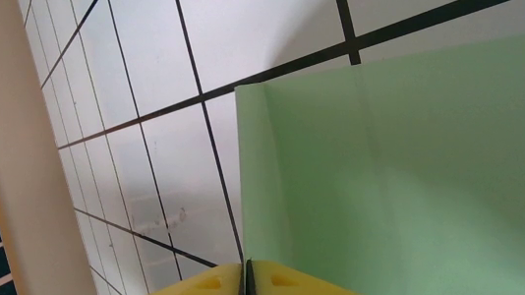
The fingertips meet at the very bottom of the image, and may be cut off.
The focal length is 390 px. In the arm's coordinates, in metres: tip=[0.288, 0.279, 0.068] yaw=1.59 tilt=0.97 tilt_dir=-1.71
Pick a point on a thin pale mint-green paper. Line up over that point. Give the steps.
Thin pale mint-green paper: at (394, 173)
Going straight down, the gripper lands at: (386, 213)
Offset right in the image ≈ 0.001 m
Offset up in the image ≈ 0.014 m
Image right, in the arm's axes = (cos(yaw), sin(yaw)) = (cos(1.59), sin(1.59)) = (-0.019, 1.000)
Image up, in the arm's axes = (-sin(yaw), cos(yaw)) = (-1.000, -0.019)
Move = offset right × image right + offset up × image up = 0.001 × (-0.019, 1.000) + 0.014 × (-1.000, -0.019) = (-0.014, 0.001) m
New position = tip + move = (0.288, 0.279) + (-0.014, 0.001) = (0.274, 0.280) m
Distance to move = √((-0.014)² + 0.001²) = 0.014 m
Lined up before the move (within 0.02 m)? 0.014 < 0.02, so yes
